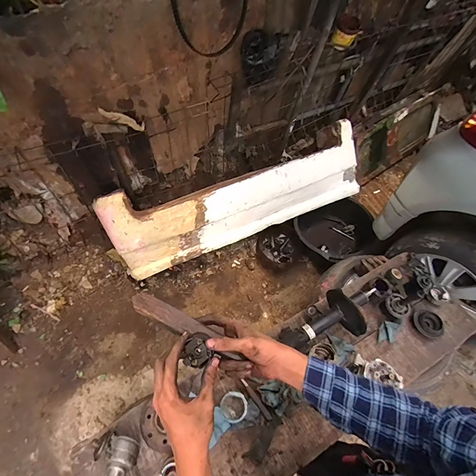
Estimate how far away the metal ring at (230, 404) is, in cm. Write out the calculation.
Opposite edges: (233, 391), (233, 424)
Real size: about 9.2 cm
Apparent size = 424 - 391 = 33 px
Focal length: about 290 px
Depth = focal length * real size / apparent size = 290 * 9.2 / 33 = 80.8 cm
